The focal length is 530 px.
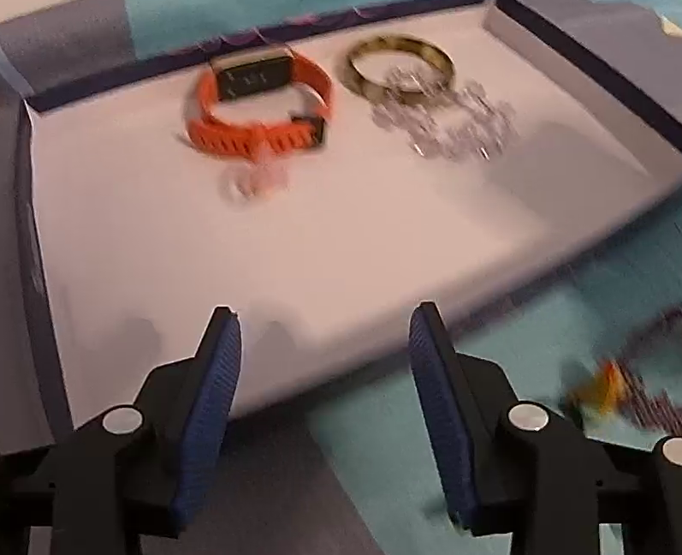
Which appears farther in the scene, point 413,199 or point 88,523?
point 413,199

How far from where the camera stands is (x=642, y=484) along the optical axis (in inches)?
2.82

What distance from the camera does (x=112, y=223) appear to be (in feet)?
0.673

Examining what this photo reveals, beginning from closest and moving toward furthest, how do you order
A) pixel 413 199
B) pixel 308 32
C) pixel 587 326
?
1. pixel 587 326
2. pixel 413 199
3. pixel 308 32

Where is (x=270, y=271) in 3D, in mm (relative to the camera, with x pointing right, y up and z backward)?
(-26, 2, -198)

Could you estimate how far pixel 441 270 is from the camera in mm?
202

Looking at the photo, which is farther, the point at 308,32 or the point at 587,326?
the point at 308,32

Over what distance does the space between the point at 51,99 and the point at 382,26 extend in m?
0.188

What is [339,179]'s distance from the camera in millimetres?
227

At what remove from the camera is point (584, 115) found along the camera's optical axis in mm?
268

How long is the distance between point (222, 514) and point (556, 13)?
0.389 meters

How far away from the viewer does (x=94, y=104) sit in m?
0.231

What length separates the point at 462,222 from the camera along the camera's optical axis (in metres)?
0.217

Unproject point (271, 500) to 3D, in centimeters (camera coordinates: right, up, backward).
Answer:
(-2.0, -6.9, -15.0)

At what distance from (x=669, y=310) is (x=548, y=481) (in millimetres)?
166

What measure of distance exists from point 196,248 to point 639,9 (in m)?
0.420

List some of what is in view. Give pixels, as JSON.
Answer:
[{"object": "tortoiseshell bangle", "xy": [400, 61]}, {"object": "orange watch", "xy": [259, 115]}, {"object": "clear bead bracelet", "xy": [452, 132]}, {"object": "dark beaded bracelet", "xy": [674, 380]}, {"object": "small pink ring", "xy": [251, 183]}]

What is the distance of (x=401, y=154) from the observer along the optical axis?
23.8cm
